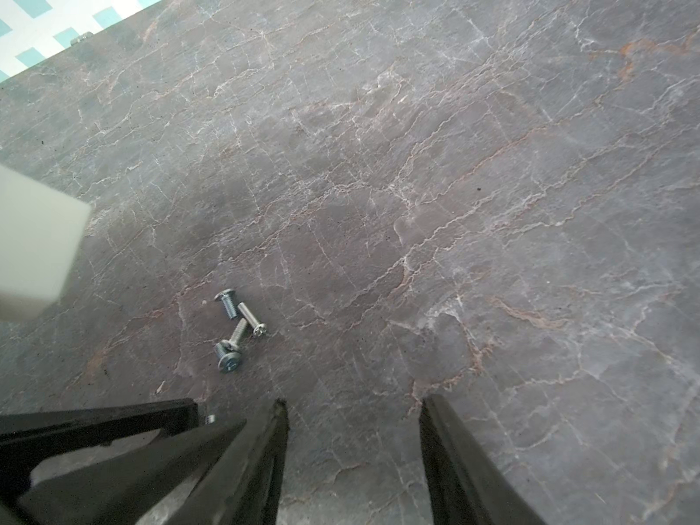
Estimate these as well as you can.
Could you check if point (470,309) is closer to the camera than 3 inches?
no
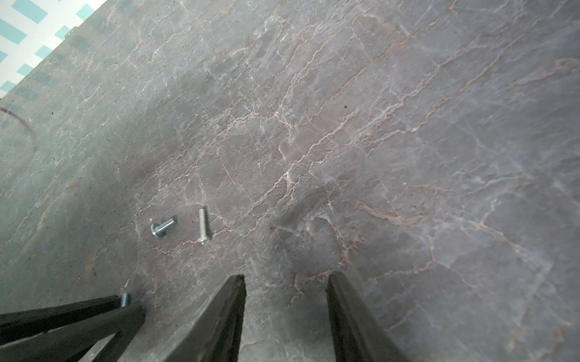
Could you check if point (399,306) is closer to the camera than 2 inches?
no
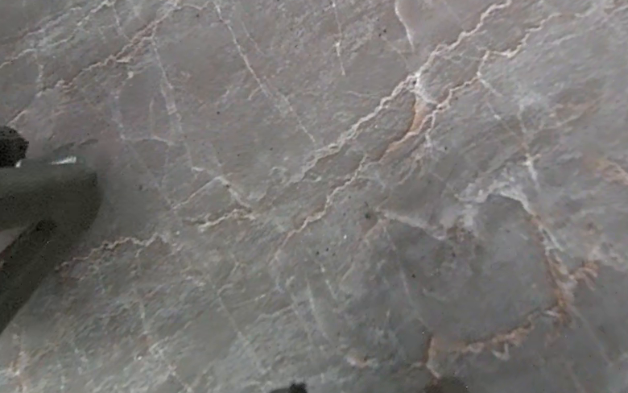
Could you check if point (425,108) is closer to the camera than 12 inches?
yes
